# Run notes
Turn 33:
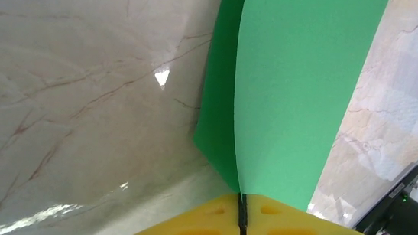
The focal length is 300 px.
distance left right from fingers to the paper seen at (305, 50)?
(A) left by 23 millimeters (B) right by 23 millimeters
B
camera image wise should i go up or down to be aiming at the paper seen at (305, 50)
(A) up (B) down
A
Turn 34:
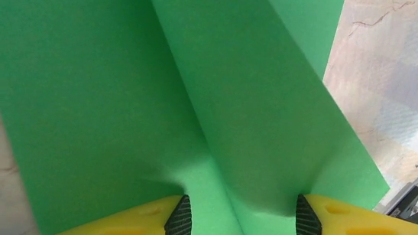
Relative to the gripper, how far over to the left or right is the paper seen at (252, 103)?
Right by 2 millimeters
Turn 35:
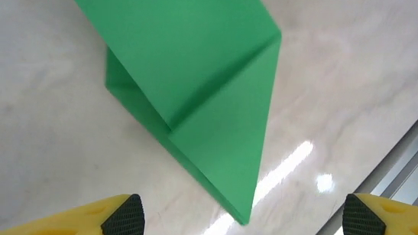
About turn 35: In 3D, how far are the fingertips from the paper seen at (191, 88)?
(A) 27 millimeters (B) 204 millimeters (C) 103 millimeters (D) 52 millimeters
C
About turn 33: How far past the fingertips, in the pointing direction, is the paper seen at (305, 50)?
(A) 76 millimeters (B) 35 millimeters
B
